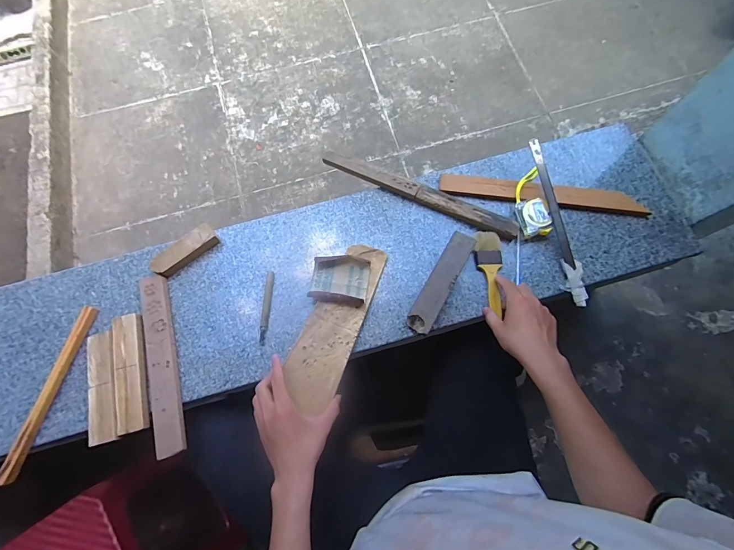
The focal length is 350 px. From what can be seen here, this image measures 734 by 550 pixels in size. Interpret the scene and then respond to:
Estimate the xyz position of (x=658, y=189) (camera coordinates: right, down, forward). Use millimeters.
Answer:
(564, -164, 686)

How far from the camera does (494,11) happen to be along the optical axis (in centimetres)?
203.7

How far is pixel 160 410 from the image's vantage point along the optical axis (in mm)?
575

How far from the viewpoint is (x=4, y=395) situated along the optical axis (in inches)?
23.68

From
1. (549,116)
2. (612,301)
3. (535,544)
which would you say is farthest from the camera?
(549,116)

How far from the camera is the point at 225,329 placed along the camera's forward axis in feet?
2.061

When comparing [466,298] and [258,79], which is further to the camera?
[258,79]

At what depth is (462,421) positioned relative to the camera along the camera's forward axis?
701 millimetres

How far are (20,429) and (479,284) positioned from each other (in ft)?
2.649

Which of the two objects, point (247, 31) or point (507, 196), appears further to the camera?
point (247, 31)

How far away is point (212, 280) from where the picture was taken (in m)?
0.657

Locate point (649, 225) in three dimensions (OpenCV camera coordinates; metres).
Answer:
(0.527, -0.093, 0.661)

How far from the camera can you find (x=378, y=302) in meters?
0.637

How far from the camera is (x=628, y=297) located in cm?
125.8

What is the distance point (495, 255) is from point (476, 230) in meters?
0.058

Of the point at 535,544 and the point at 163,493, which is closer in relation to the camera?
the point at 535,544

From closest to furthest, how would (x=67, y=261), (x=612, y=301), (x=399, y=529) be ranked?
(x=399, y=529) → (x=612, y=301) → (x=67, y=261)

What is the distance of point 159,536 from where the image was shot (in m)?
1.023

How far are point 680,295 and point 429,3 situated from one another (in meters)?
1.988

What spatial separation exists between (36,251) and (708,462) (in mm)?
2512

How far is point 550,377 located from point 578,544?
231mm

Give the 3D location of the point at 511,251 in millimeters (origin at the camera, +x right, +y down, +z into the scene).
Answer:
(269, -43, 657)

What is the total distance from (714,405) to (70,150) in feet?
9.092
